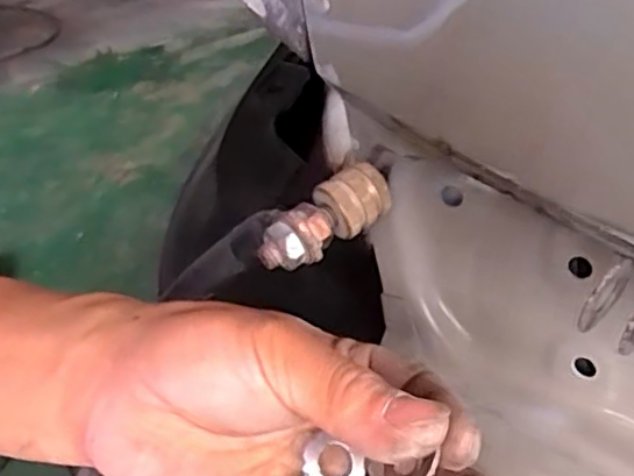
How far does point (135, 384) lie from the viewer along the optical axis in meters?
0.23

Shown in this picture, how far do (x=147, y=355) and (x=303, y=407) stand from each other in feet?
0.18

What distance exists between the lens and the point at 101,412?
233mm

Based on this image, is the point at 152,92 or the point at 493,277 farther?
the point at 152,92

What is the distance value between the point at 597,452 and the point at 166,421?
0.15m

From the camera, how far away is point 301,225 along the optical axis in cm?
25.0

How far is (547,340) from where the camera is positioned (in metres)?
0.27

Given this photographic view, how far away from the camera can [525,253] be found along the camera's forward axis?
26.2 cm

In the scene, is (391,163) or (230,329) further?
(391,163)

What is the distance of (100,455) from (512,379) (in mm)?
158

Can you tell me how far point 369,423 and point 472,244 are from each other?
4.12 inches

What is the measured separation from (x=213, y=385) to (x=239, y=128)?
0.924 feet

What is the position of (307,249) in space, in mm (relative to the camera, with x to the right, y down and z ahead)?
(-3, 4, 250)

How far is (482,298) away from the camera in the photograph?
0.928ft

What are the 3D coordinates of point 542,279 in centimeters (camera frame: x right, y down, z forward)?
(8.5, 1.6, 26.0)

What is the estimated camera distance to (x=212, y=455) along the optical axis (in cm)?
22.9

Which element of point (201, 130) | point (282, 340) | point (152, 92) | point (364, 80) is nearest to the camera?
point (282, 340)

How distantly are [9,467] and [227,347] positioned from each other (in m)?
1.32

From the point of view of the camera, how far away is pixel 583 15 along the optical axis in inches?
6.19

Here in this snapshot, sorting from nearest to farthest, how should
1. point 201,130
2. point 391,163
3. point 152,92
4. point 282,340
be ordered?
point 282,340, point 391,163, point 201,130, point 152,92

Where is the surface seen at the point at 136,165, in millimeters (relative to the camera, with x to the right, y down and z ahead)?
(-610, -245, 2334)

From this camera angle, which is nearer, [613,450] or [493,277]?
[613,450]

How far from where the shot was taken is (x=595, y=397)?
25.8 centimetres
